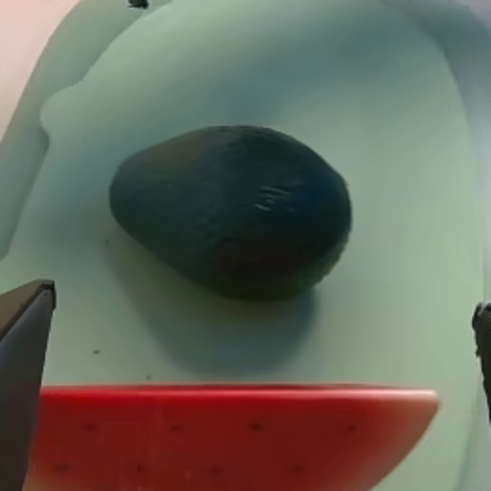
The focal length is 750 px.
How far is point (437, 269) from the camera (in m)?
0.277
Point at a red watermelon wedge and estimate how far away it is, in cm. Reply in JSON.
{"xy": [147, 469], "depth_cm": 17.5}
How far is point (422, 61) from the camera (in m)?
0.345
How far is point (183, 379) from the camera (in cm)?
25.8
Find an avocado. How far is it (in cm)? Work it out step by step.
Position in the image: (237, 205)
Opposite edges: (194, 281), (270, 129)
Size in the image = √((270 - 194)² + (281 - 129)²) = 170 px
Physical size ≈ 5.6 cm
Depth = focal length · physical size / size in the image = 750 · 5.6 / 170 = 24.7 cm
